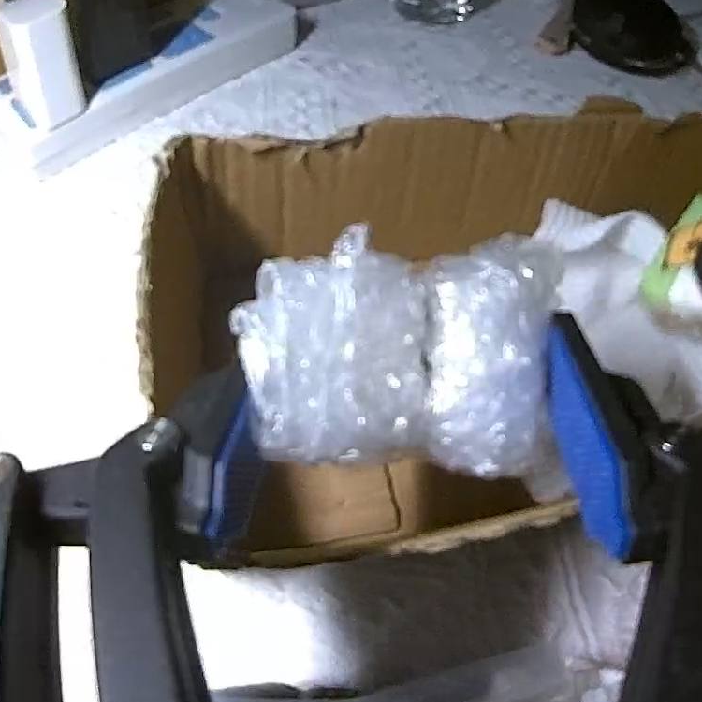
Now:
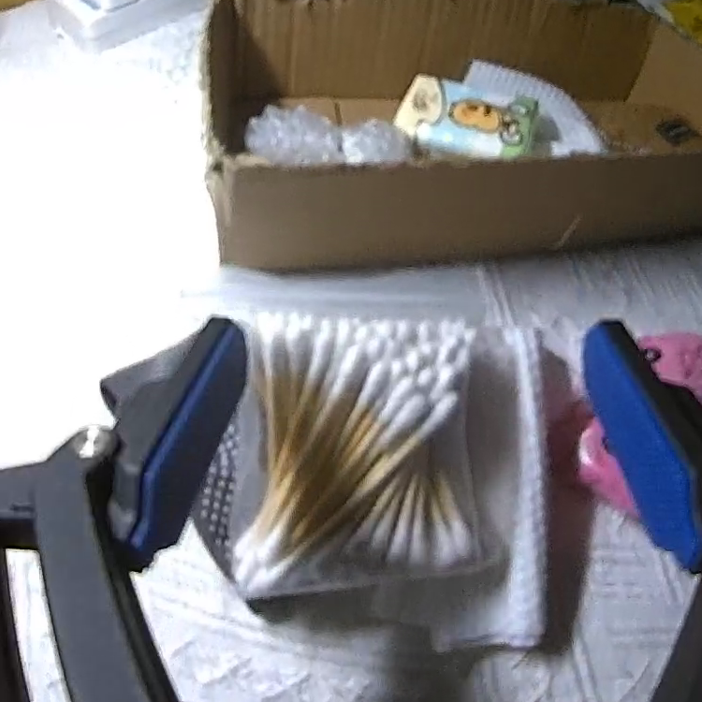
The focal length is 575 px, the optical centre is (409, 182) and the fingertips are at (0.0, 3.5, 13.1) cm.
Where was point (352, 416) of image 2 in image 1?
out of view
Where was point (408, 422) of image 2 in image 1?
out of view
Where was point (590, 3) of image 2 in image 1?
[682, 122]
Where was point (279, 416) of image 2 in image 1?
out of view
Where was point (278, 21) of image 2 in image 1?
[260, 182]
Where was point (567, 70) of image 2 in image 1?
[649, 189]
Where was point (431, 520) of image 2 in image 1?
out of view
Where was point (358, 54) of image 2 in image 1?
[377, 207]
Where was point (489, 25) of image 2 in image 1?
[558, 158]
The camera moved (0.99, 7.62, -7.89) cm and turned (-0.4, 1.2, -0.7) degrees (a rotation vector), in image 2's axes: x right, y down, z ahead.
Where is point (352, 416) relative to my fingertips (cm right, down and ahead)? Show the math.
In image 1: out of view, so can't triangulate
Depth ≈ 13.1 cm
Right of the camera ≈ -1.4 cm
Down from the camera ≈ 5.7 cm
From the fingertips = (right, down, depth) - fingertips = (-1.4, 5.7, 13.1) - (0.0, 3.5, 13.1) = (-1.4, 2.2, 0.0) cm
Between the fingers? no
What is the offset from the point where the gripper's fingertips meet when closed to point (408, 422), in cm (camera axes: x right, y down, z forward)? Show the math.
In image 1: out of view, so can't triangulate
Depth ≈ 13.1 cm
Right of the camera ≈ 0.0 cm
Down from the camera ≈ 5.8 cm
From the fingertips = (right, down, depth) - fingertips = (0.0, 5.8, 13.1) - (0.0, 3.5, 13.1) = (0.0, 2.3, 0.0) cm
Between the fingers? no
